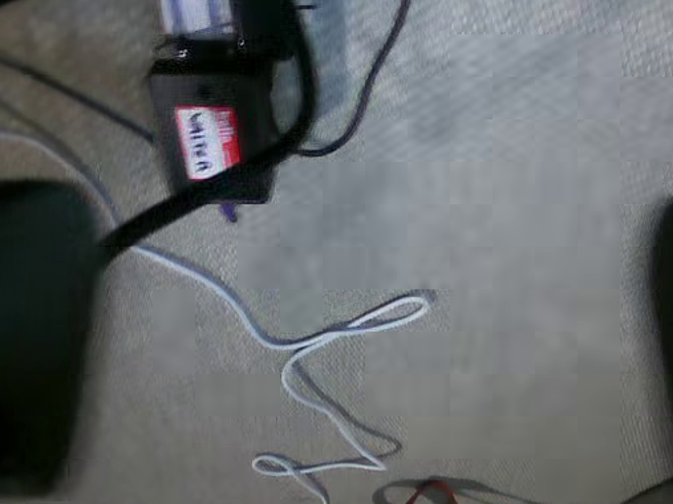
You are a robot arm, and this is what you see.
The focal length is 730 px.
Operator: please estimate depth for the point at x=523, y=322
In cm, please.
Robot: 83.9 cm.
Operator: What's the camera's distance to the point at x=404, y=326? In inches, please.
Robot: 33.3 in.
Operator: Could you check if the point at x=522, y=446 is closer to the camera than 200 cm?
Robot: Yes.
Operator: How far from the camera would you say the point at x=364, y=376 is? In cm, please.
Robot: 90.1 cm.
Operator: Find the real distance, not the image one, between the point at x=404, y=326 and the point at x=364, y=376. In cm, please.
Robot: 9.8 cm.
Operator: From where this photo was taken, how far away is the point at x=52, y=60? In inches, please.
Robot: 25.0 in.
